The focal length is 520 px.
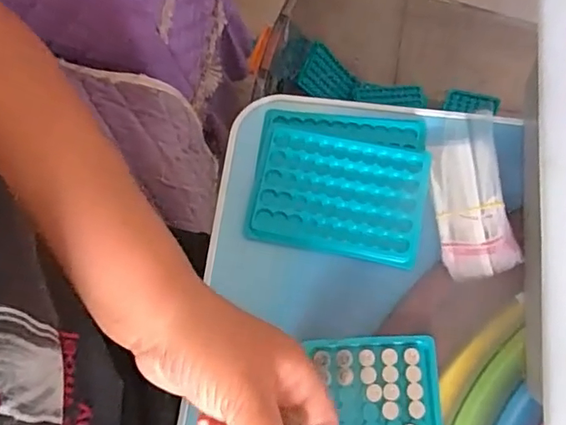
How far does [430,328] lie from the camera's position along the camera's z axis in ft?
1.23

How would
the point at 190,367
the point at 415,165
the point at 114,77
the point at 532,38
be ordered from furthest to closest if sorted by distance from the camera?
1. the point at 532,38
2. the point at 114,77
3. the point at 415,165
4. the point at 190,367

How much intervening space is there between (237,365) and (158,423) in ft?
0.36

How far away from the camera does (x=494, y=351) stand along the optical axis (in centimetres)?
36.6

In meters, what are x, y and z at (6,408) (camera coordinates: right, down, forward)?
(-0.108, 0.078, 0.221)

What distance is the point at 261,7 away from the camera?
1.12m

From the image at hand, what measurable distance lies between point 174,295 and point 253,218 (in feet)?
0.42

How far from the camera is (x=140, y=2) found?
20.85 inches

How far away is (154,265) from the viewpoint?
0.28m

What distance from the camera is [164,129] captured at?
0.55 m

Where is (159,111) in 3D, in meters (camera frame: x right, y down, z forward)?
(-0.124, -0.104, 0.548)

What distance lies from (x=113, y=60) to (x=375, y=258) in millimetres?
360

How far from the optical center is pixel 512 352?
364mm

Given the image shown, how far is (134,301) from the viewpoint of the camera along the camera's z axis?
0.28 meters

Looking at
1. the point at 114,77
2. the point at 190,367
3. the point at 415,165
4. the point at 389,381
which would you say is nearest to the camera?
the point at 190,367

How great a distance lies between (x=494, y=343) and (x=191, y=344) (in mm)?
224

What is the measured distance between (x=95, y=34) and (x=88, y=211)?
311mm

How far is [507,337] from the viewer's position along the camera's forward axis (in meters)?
0.37

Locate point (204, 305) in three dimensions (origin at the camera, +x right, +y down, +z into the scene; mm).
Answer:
(-40, 49, 284)

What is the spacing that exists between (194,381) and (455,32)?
87.5cm

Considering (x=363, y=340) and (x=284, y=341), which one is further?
(x=363, y=340)

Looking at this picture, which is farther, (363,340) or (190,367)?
(363,340)
